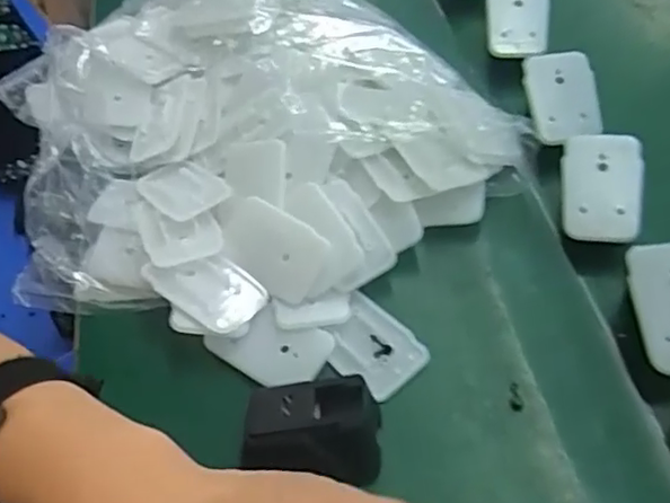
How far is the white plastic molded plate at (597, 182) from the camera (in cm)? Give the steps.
Opposite edges: (602, 134), (602, 242)
Actual size: about 6.5 cm
Size in pixels = 242 - 134 = 108 px
Focal length: about 680 px
Depth = focal length * actual size / size in pixels = 680 * 6.5 / 108 = 40.9 cm
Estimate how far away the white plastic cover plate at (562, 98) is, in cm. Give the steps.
Opposite edges: (538, 55), (561, 144)
Actual size: about 6.2 cm
Size in pixels = sqrt((561 - 538)^2 + (144 - 55)^2) = 92 px
Depth = focal length * actual size / size in pixels = 680 * 6.2 / 92 = 45.8 cm
